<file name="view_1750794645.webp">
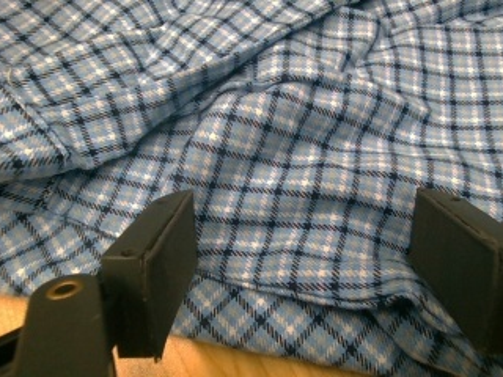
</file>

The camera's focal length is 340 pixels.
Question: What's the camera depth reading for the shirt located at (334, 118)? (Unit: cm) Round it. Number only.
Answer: 13

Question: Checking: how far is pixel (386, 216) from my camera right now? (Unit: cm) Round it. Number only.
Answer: 11

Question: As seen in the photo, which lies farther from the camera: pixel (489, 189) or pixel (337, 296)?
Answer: pixel (489, 189)

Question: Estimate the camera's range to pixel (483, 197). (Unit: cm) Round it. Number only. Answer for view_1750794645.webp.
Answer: 12

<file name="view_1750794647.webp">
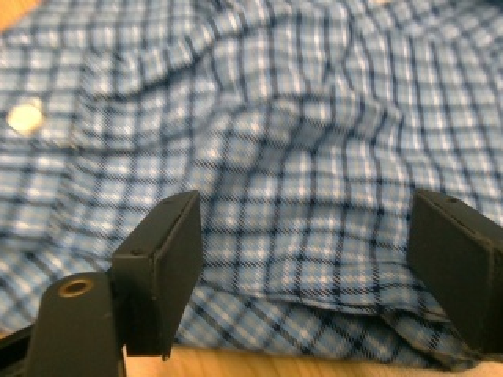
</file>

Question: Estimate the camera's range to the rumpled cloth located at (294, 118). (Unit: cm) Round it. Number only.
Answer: 13

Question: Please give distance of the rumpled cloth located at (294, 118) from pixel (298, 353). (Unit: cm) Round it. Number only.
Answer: 8

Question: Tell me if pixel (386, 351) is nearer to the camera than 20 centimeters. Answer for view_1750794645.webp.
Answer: yes

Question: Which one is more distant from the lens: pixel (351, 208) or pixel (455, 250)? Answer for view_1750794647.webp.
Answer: pixel (351, 208)

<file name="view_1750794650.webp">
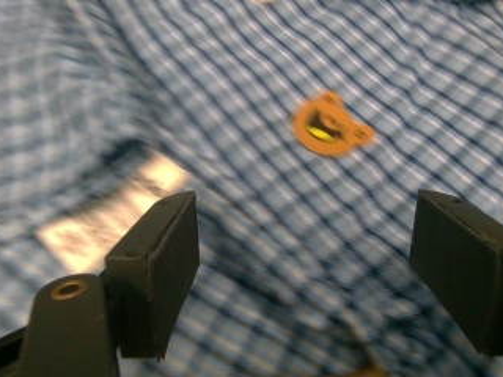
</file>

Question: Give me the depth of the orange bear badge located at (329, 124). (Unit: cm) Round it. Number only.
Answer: 14

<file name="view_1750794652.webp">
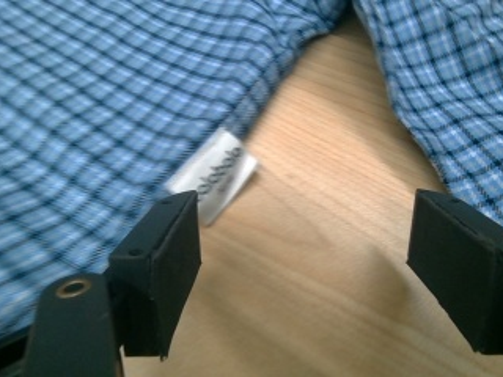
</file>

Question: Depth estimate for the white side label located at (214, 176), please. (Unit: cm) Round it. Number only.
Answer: 13

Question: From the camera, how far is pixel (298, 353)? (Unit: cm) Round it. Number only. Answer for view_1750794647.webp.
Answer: 11

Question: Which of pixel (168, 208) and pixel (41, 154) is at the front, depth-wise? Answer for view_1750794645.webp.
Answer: pixel (168, 208)

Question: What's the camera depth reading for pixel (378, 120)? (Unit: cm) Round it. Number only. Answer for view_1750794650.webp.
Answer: 14

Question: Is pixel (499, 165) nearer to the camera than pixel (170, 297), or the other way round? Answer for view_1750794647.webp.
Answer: pixel (170, 297)

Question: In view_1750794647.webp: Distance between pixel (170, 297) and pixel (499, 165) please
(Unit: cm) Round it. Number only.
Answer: 14

